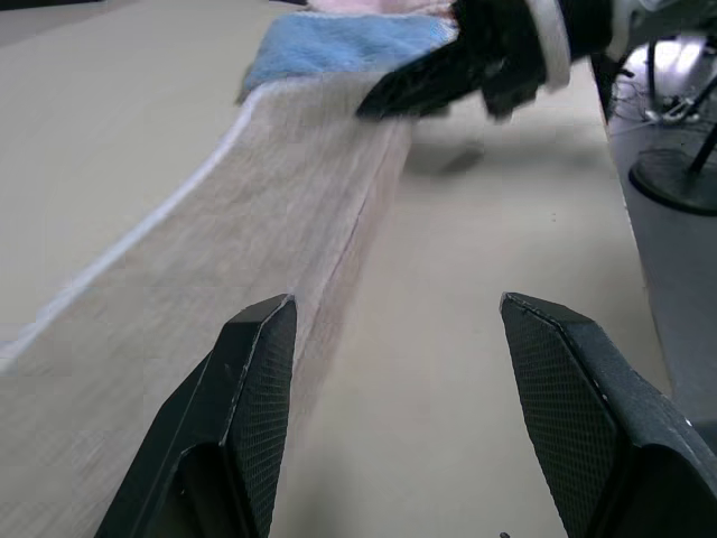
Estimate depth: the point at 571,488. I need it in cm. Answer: Around 7.0 centimeters.
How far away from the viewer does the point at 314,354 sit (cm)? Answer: Roughly 16.1 centimeters from the viewpoint.
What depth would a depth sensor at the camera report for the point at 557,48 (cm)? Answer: About 20.4 centimeters.
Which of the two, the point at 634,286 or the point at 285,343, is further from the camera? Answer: I'd go with the point at 634,286.
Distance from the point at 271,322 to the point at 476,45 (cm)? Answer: The distance is about 19.9 centimeters.
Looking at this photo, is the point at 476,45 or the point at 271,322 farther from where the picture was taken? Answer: I'd go with the point at 476,45.
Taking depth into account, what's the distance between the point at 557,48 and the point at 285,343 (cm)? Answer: Looks like 19.5 centimeters.
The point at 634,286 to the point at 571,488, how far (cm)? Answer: It comes to 16.2 centimeters.
